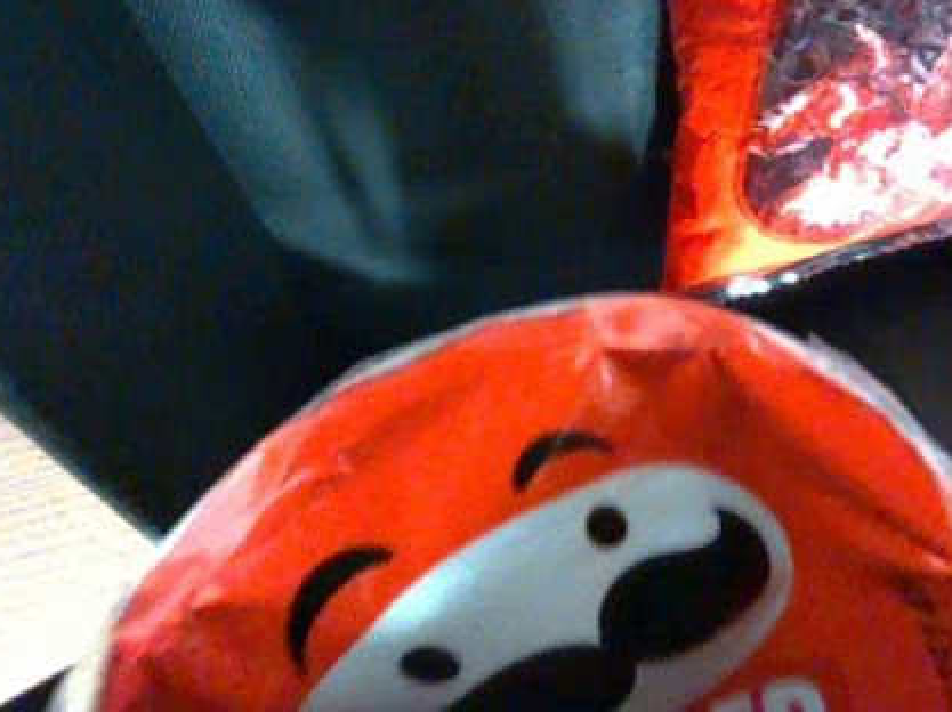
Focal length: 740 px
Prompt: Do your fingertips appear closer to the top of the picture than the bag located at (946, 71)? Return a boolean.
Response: False.

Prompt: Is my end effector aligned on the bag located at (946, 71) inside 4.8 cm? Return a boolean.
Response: false

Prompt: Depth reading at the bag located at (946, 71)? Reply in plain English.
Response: Looking through the camera, the bag located at (946, 71) is about 10.1 cm away.

